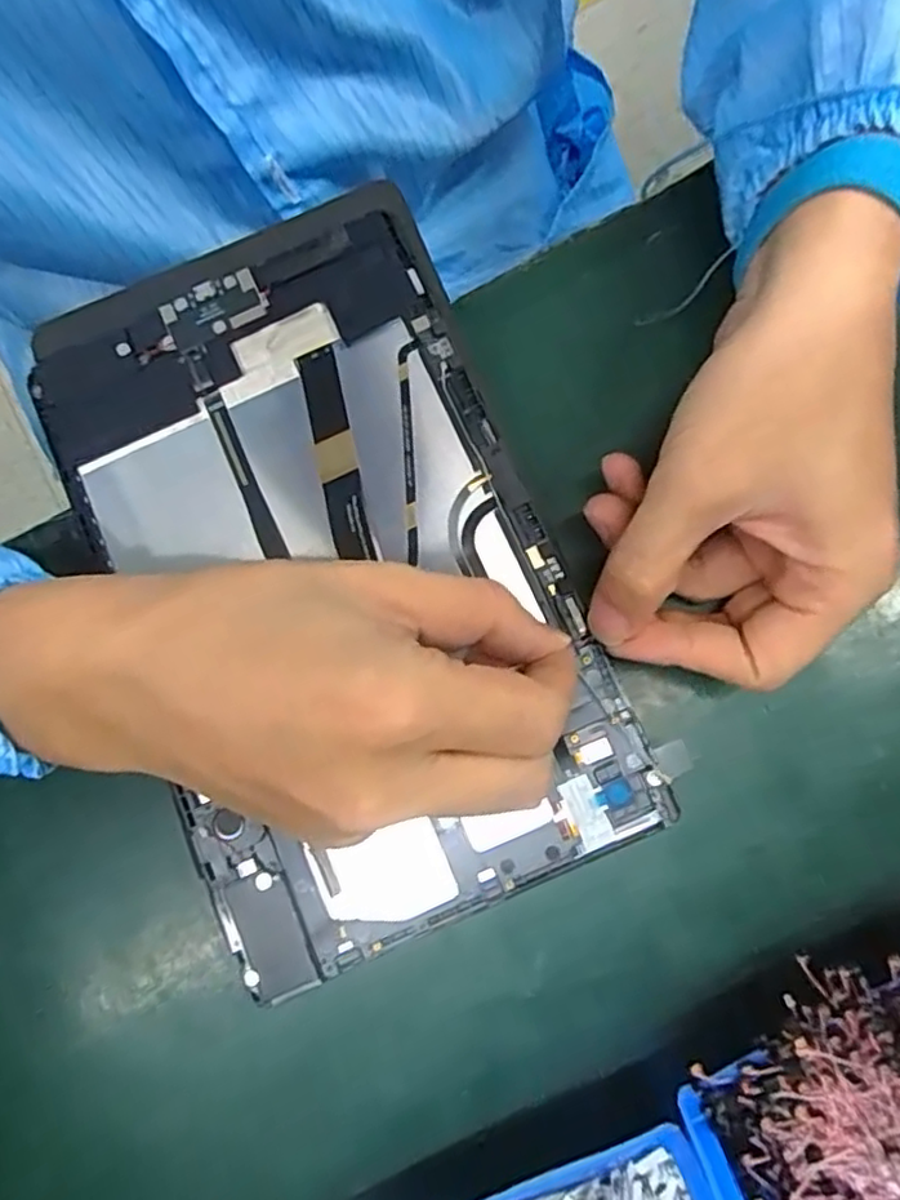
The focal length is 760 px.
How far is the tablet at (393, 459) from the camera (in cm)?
26.3
